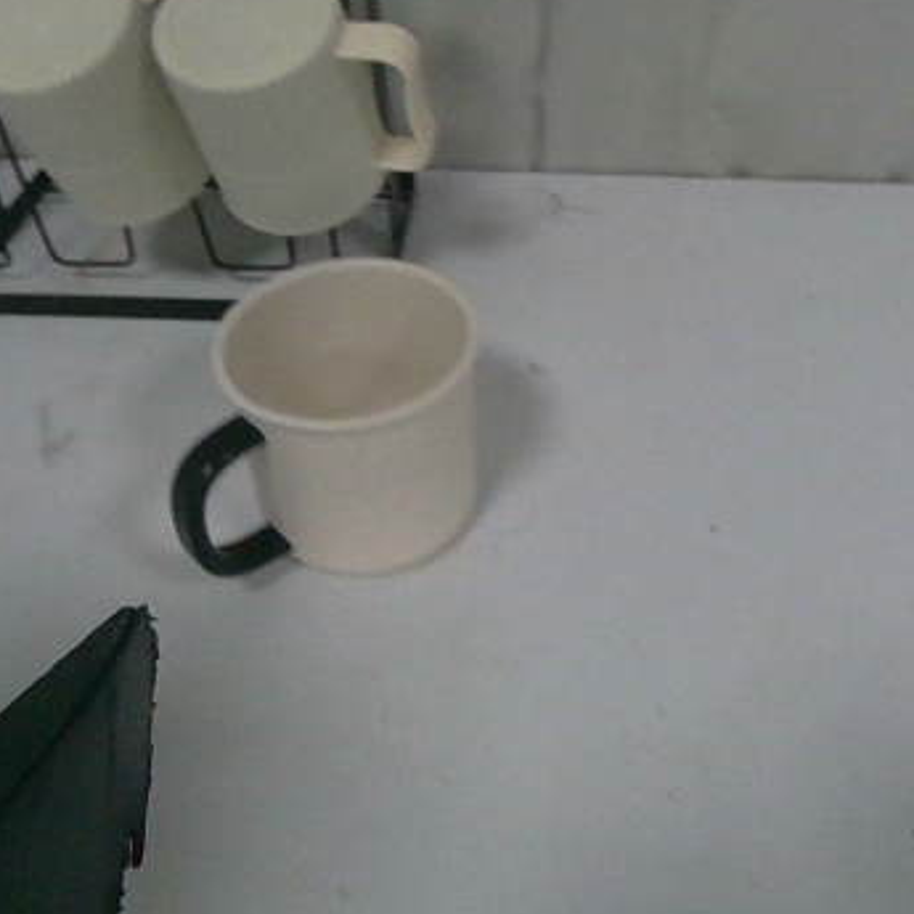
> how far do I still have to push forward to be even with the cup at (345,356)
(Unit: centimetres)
About 30.2 cm
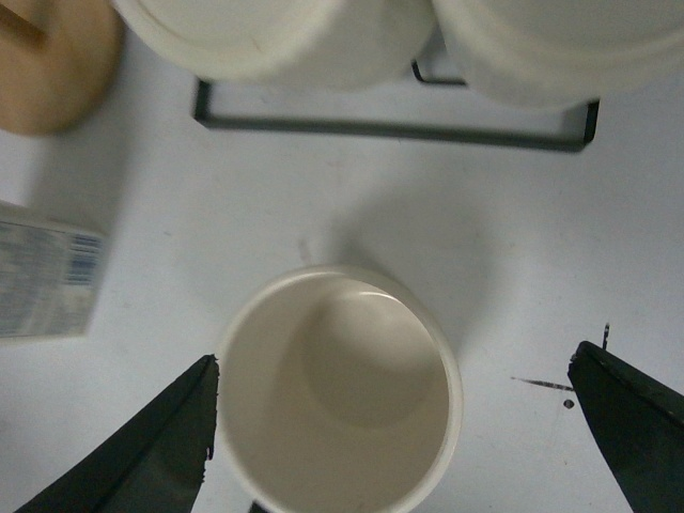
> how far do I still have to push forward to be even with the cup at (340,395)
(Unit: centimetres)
About 8.8 cm
